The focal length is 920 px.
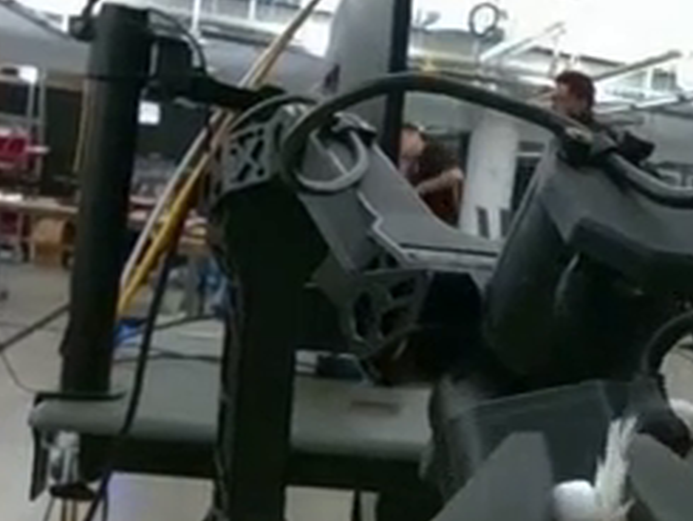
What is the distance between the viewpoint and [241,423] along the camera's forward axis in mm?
581

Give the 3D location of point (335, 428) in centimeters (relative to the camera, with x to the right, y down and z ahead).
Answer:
(-0.8, 17.3, 94.9)

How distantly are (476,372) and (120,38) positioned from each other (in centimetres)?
73.3

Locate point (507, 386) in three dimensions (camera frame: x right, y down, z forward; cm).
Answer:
(5.6, 4.3, 30.9)

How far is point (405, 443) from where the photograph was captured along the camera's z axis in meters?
0.932

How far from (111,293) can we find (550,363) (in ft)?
2.491

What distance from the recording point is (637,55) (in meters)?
4.891

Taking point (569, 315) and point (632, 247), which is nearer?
point (632, 247)

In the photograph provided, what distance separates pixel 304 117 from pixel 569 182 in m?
0.237

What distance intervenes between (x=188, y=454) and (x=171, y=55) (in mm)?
408

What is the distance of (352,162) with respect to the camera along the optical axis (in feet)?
1.546

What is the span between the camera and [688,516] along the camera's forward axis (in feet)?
0.252

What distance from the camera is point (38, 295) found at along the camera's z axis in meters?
6.038

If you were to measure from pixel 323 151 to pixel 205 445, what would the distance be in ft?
1.674

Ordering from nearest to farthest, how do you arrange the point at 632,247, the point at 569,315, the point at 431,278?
the point at 632,247, the point at 569,315, the point at 431,278

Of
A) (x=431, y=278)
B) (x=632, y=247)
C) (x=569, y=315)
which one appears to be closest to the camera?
(x=632, y=247)

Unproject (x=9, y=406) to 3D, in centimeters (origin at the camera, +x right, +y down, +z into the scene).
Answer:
(-145.4, 65.1, 429.1)

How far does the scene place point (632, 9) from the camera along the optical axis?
4.850 metres

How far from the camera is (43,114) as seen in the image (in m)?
5.639

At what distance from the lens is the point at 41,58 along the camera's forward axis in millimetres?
5608

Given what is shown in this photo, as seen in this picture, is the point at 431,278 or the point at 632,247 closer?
the point at 632,247

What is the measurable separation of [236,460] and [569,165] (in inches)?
14.03
